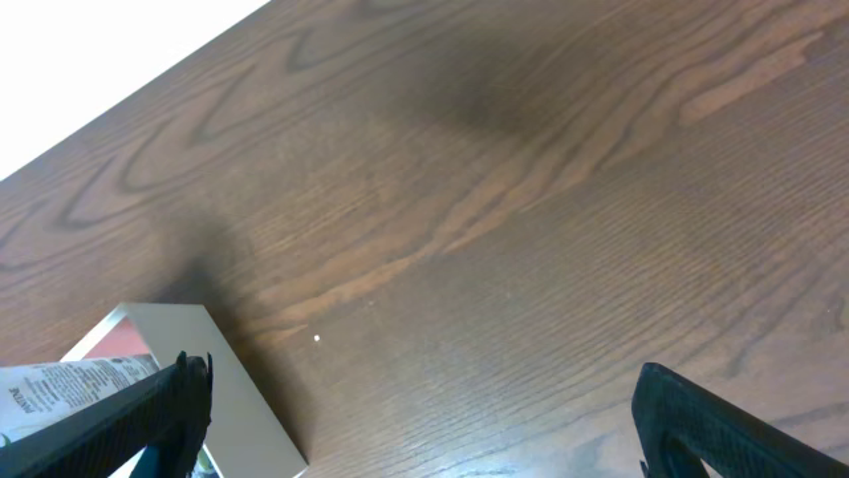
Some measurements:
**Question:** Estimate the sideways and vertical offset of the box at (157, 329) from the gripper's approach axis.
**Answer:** left by 21.9 centimeters and down by 14.5 centimeters

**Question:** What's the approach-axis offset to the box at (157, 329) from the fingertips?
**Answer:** 21.6 centimeters

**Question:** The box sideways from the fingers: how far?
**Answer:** left by 21.9 centimeters

